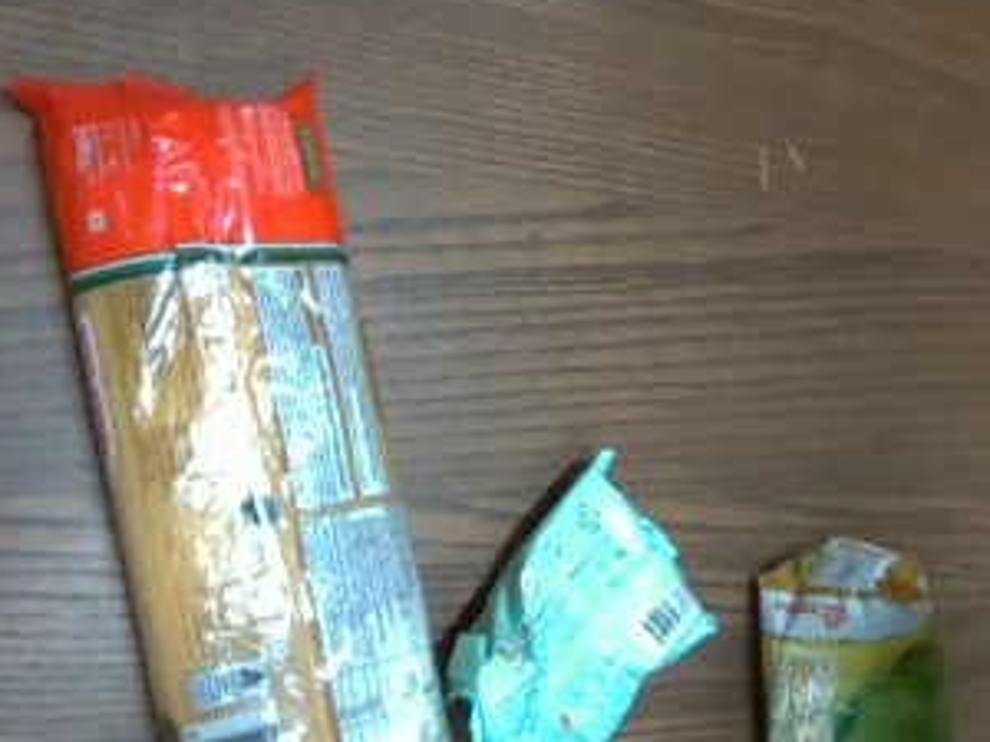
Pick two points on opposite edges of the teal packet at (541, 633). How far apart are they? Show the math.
Physical span: about 6.4 cm
Edge pixels: (492, 589), (625, 708)
Apparent span = sqrt((625 - 492)^2 + (708 - 589)^2) = 178 px
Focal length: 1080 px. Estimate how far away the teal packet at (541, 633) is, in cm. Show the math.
Distance = focal length * physical span / apparent span = 1080 * 6.4 / 178 = 38.8 cm
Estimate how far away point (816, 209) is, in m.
0.483
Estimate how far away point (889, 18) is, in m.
0.521
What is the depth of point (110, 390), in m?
0.312
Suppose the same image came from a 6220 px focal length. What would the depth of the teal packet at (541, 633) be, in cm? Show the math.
Distance = focal length * physical span / apparent span = 6220 * 6.4 / 178 = 223.6 cm
